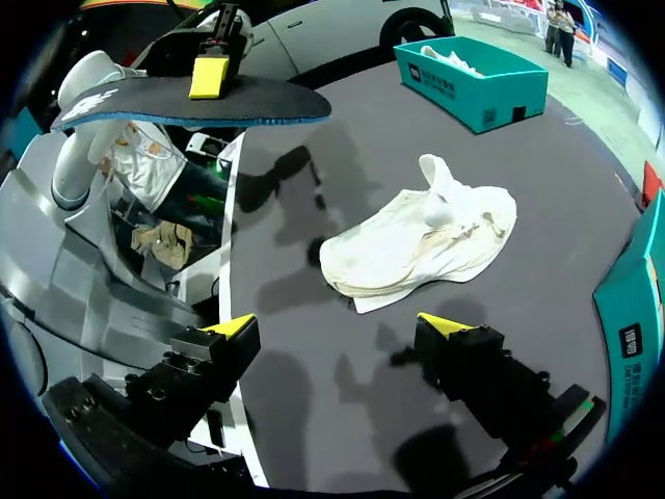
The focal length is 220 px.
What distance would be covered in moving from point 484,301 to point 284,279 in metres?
0.33

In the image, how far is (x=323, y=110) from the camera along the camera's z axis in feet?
0.48

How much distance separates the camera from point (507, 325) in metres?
0.21

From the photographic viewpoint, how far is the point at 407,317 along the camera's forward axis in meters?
0.27

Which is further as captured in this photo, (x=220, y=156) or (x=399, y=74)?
(x=220, y=156)

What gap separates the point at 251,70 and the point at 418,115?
90.33 inches

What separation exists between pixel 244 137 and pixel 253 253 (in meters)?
0.61

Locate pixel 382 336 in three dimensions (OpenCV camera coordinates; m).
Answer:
(0.062, 0.132, 0.274)

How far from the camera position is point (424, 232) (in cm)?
20.3

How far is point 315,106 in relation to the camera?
14.7 centimetres

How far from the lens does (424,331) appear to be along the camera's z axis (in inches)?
4.03

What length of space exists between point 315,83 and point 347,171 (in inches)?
90.85

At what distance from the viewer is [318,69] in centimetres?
191.5

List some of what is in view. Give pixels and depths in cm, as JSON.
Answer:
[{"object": "insole", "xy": [188, 101], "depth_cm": 9.8}, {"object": "shoe", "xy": [418, 247], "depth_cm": 20.9}]

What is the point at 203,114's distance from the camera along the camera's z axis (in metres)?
0.10

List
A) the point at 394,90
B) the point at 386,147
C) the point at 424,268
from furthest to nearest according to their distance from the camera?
the point at 394,90 → the point at 386,147 → the point at 424,268

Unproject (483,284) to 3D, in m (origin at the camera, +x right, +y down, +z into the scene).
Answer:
(0.202, 0.062, 0.252)

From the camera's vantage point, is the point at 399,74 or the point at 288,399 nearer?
the point at 288,399
